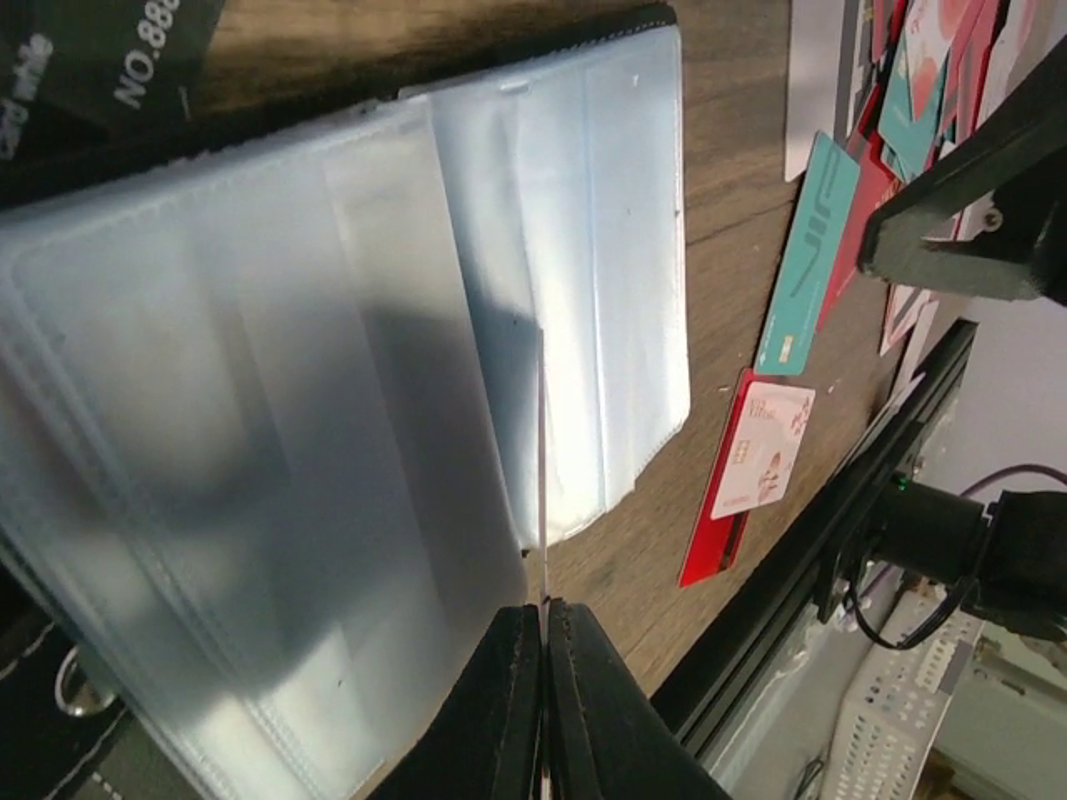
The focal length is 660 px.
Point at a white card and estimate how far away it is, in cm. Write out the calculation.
Position in the image: (769, 434)
Opposite edges: (743, 511), (783, 386)
Apparent span = √((783 - 743)² + (511 - 386)²) = 131 px
Actual span ≈ 5.4 cm
Distance from the camera = focal length · actual span / apparent span = 660 · 5.4 / 131 = 27.2 cm
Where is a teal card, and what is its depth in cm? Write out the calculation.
Position in the image: (827, 190)
Opposite edges: (776, 374), (839, 147)
Apparent span = √((839 - 776)² + (374 - 147)²) = 236 px
Actual span ≈ 8.6 cm
Distance from the camera = focal length · actual span / apparent span = 660 · 8.6 / 236 = 24.1 cm
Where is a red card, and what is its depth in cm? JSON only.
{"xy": [717, 537], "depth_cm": 26.0}
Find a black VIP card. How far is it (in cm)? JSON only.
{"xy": [94, 70], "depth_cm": 6.9}
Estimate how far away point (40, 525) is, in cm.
6.3
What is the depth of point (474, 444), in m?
0.112
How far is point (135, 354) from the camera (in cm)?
6.5
